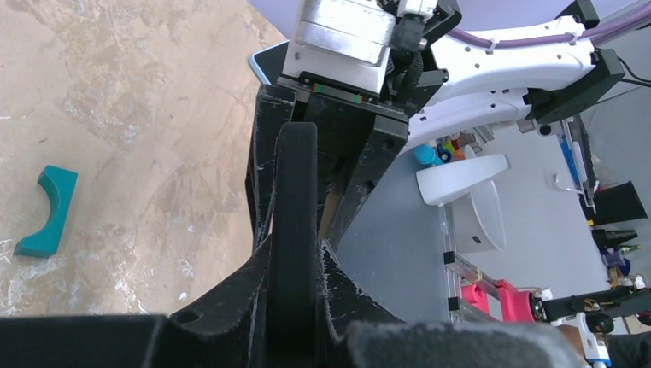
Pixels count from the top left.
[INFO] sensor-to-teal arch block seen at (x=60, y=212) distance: 30.9 centimeters.
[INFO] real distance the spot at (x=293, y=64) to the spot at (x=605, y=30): 69.5 centimeters.
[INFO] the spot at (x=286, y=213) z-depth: 10.0 centimeters.
